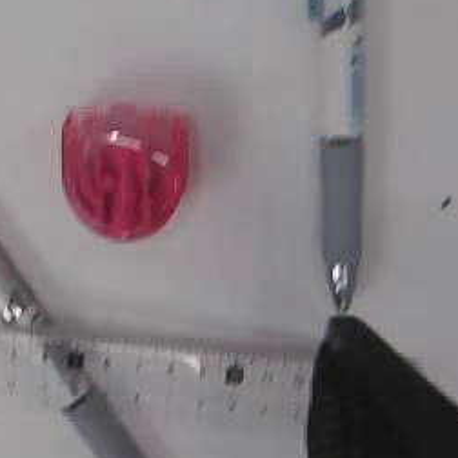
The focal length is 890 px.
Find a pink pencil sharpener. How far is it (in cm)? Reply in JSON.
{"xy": [128, 171], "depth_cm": 25.9}
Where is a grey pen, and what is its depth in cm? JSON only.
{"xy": [31, 329], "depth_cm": 28.4}
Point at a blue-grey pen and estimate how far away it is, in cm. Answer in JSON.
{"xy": [337, 91], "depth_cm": 25.2}
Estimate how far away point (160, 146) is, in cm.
25.7
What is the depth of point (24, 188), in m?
0.28
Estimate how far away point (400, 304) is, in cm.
27.1
